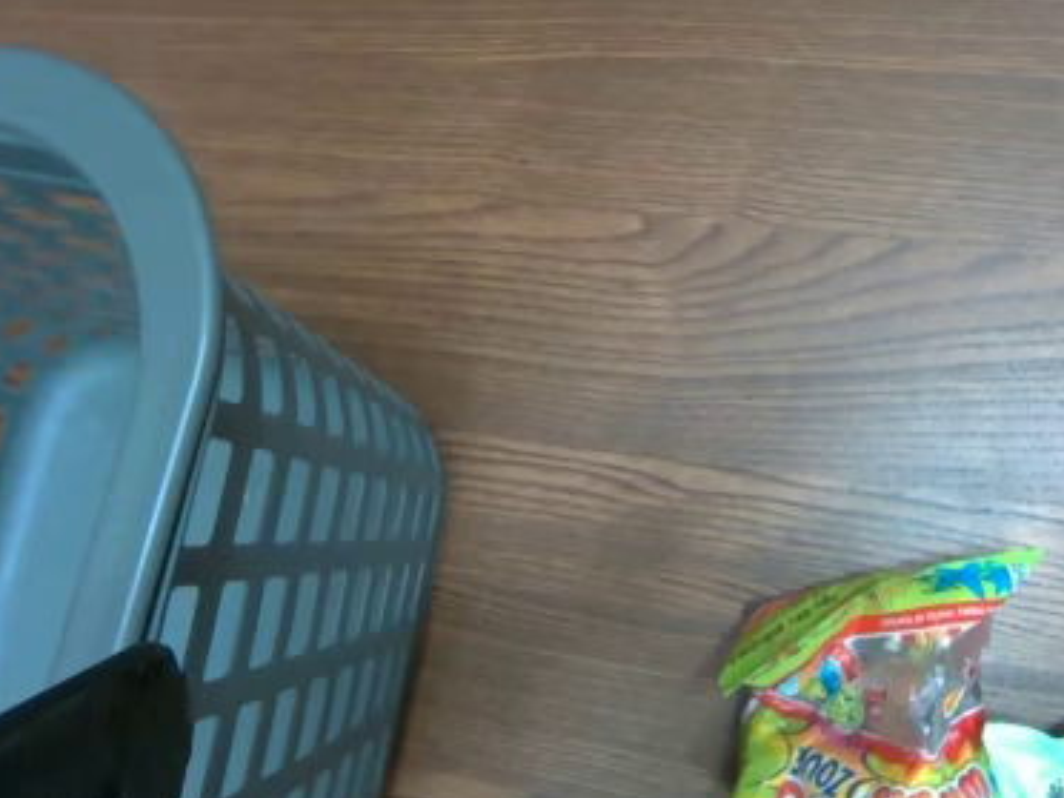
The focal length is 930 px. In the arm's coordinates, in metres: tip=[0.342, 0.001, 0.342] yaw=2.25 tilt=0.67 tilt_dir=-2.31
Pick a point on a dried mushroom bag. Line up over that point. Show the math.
Dried mushroom bag: at (853, 659)
Spot straight below the gripper: (752, 595)
Gap right in the image ≈ 0.042 m
Gap up in the image ≈ -0.024 m
Image right, in the arm's axes = (cos(yaw), sin(yaw)) = (cos(2.25), sin(2.25)) = (-0.628, 0.778)
Image up, in the arm's axes = (-sin(yaw), cos(yaw)) = (-0.778, -0.628)
Move = gap right × image right + gap up × image up = 0.042 × (-0.628, 0.778) + (-0.024) × (-0.778, -0.628) = (-0.008, 0.048) m
Target = tip + move = (0.342, 0.001) + (-0.008, 0.048) = (0.334, 0.049) m
Distance to move = √((-0.008)² + 0.048²) = 0.049 m
Lined up to begin with (within 0.02 m)? 0.049 ≥ 0.02, so no
